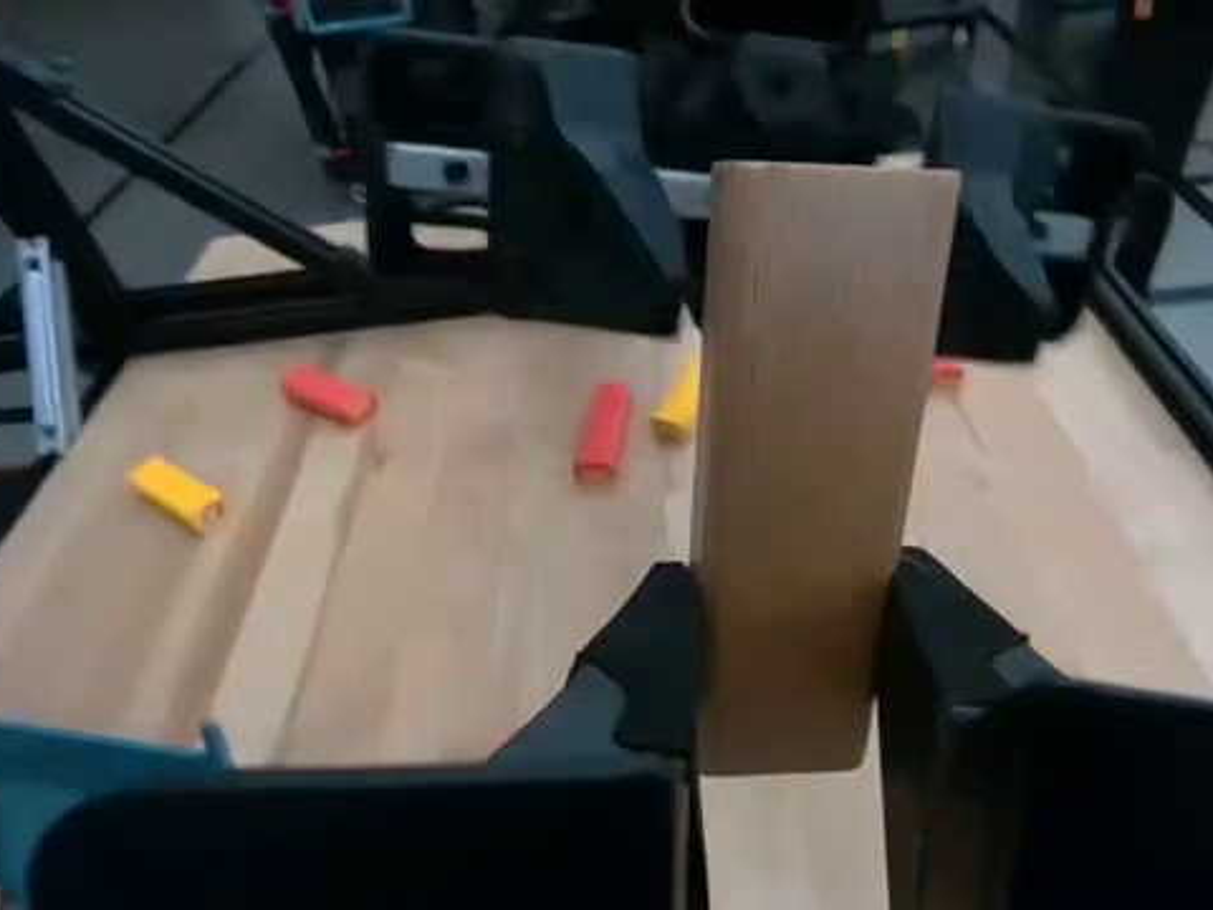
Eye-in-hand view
Q1. Teleop here, how wide is the tan block so I can set the jaws? [mm] A rough figure will do.
A1. 24 mm

